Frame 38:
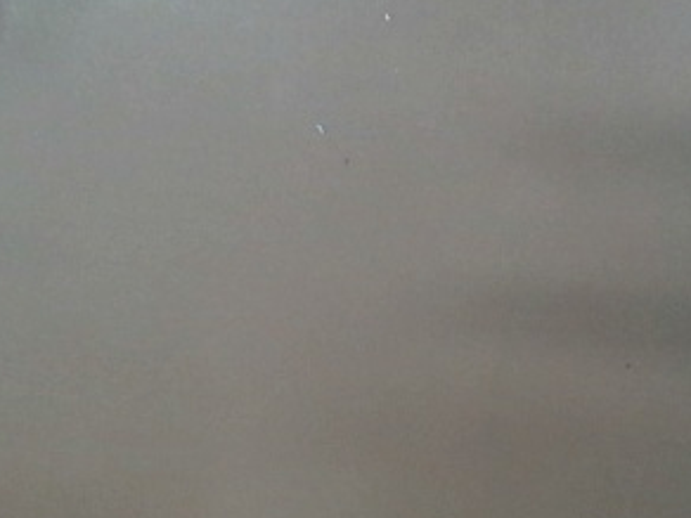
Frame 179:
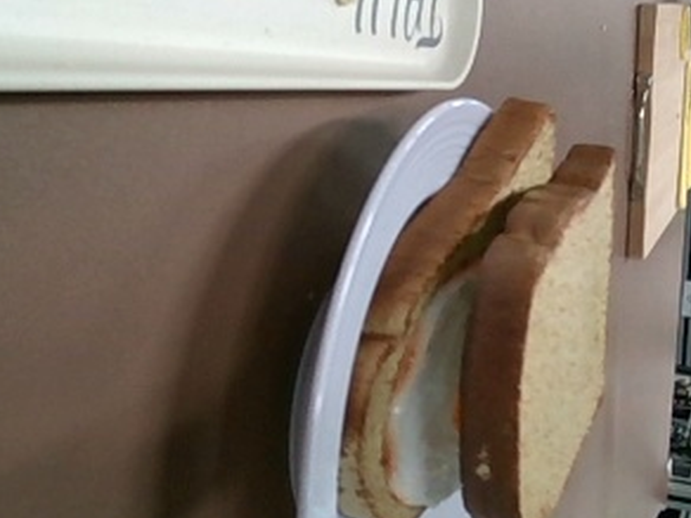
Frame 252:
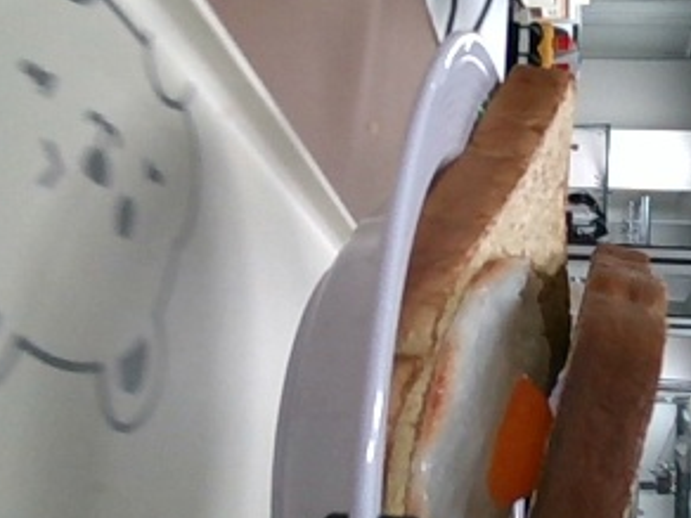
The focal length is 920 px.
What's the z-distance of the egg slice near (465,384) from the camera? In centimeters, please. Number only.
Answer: 19.2
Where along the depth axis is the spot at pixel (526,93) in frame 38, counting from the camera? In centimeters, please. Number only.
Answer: 50.1
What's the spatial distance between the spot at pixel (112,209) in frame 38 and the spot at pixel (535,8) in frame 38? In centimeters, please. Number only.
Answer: 26.4
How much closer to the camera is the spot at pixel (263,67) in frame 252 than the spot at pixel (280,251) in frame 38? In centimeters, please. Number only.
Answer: 20.2
